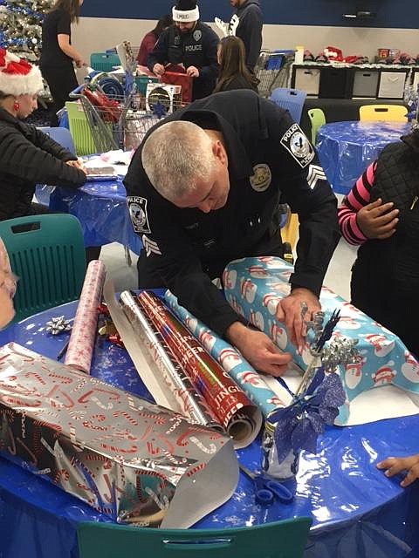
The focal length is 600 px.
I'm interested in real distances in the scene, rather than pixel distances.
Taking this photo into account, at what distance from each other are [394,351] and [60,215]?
1396 mm

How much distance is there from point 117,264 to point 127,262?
0.07m

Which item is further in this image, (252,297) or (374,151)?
(374,151)

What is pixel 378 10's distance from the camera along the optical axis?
812 centimetres

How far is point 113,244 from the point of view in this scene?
422 cm

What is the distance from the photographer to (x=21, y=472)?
1.12 meters

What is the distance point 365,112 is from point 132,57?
2.28 metres

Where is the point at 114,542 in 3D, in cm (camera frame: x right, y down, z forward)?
(-14, 39, 87)

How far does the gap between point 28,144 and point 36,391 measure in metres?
1.81

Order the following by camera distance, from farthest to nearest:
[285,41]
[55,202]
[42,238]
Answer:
[285,41] → [55,202] → [42,238]

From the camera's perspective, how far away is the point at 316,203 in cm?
175

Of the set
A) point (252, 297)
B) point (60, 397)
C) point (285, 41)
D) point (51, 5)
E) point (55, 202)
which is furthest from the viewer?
point (285, 41)

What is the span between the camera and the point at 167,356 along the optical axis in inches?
53.7

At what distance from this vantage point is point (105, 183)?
2885 mm

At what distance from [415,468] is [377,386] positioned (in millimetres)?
260

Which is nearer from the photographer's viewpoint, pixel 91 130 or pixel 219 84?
pixel 91 130

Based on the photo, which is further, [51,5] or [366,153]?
[51,5]

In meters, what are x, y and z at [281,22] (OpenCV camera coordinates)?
(0.99, -3.52, 8.19)

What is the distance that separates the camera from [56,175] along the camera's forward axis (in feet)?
8.84

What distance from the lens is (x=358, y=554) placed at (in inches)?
41.8

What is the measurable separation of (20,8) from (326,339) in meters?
7.27

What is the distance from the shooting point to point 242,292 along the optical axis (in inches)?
62.9

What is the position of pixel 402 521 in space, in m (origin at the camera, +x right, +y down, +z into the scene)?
(0.36, 0.45, 1.12)
